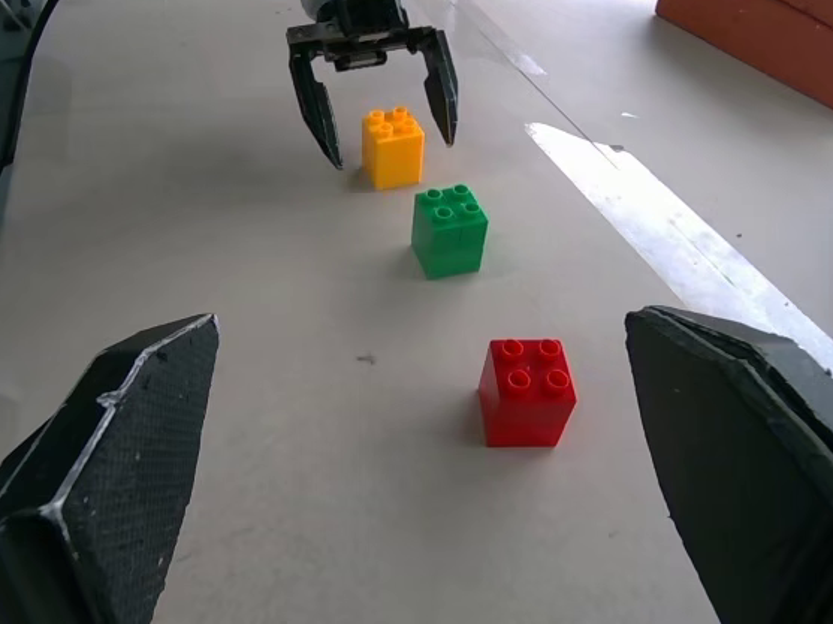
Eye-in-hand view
Any idea how wide the yellow cube at (394, 138) is?
1: 79 mm
2: 161 mm
3: 331 mm
4: 38 mm
Answer:
4
Find the true width of the green cube at (450, 223).
1: 40 mm
2: 58 mm
Answer:
1
which is nearer, the yellow cube at (394, 138) or the green cube at (450, 223)
1: the yellow cube
2: the green cube
Answer:
2
